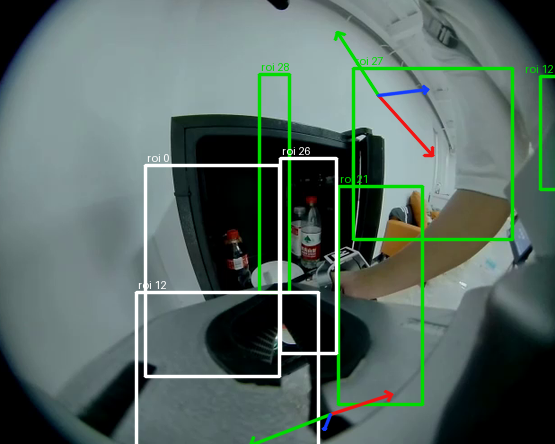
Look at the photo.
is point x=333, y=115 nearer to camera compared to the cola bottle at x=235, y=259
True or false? false
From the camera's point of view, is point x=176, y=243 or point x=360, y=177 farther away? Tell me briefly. The more distant is point x=176, y=243.
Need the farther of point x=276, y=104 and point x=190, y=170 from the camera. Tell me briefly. Point x=276, y=104, by depth.
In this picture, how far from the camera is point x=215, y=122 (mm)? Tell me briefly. The depth is 157 millimetres.
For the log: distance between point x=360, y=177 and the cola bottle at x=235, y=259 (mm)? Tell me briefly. 362 millimetres or so.
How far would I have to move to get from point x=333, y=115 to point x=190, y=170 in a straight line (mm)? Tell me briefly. I'd say 849 millimetres.
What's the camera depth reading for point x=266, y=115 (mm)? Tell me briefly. I'd estimate 508 millimetres.
